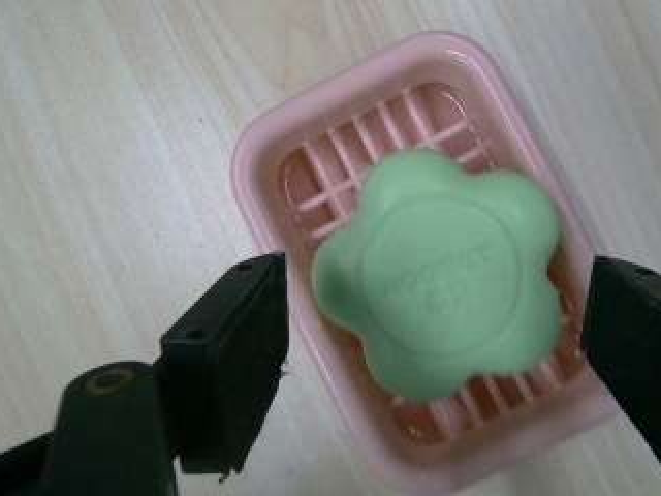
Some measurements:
How wide does the green flower-shaped soap measure? Answer: About 5.8 cm
the pink soap dish vs the green flower-shaped soap, which is further away Answer: The pink soap dish
